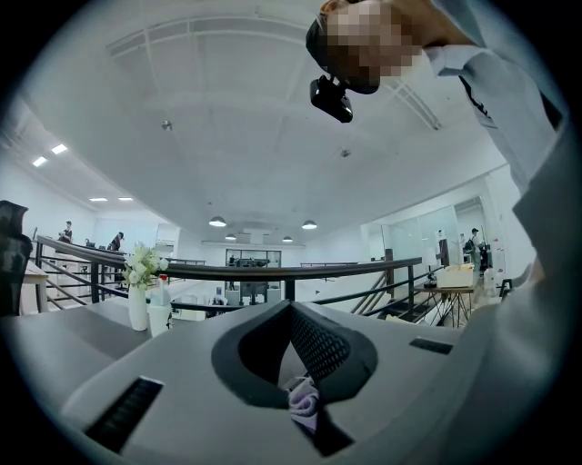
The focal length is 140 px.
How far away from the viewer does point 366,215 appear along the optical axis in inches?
141.53

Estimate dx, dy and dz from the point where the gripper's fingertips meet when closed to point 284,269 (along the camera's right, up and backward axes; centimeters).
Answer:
(-4.7, -16.4, -67.5)

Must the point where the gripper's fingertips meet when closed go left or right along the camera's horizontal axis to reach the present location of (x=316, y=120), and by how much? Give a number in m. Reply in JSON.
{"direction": "right", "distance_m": 0.464}

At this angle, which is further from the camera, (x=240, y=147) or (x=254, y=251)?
(x=254, y=251)

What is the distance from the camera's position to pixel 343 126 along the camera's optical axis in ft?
7.32

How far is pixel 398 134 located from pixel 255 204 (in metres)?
4.99

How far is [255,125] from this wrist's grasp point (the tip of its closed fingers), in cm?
308.3

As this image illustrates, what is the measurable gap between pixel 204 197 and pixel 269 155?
10.066 ft

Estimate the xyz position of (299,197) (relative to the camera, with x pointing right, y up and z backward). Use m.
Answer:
(0.314, 1.248, -4.856)

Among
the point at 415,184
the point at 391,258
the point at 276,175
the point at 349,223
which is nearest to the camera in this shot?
the point at 415,184

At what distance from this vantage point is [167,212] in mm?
3250

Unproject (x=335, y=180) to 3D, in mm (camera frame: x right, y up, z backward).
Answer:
(1343, 1580, -3930)

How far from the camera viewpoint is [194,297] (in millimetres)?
5840

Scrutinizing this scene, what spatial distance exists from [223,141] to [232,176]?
1240 mm

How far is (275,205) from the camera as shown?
5.41 metres

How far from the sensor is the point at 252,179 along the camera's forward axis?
3856 millimetres

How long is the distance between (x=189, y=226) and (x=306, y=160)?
4.95 metres

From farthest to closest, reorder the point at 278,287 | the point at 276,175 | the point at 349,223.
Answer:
1. the point at 278,287
2. the point at 349,223
3. the point at 276,175

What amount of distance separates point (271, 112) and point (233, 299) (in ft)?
27.84

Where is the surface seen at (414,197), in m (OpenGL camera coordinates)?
(2.660, 0.748, -2.336)

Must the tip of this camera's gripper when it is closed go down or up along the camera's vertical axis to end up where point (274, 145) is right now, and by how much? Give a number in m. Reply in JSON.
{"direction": "up", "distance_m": 1.979}

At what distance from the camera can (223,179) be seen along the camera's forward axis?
3704mm

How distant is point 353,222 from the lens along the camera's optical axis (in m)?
4.08

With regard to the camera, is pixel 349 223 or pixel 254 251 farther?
pixel 254 251

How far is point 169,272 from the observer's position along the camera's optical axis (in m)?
0.58

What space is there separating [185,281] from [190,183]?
12.224 feet
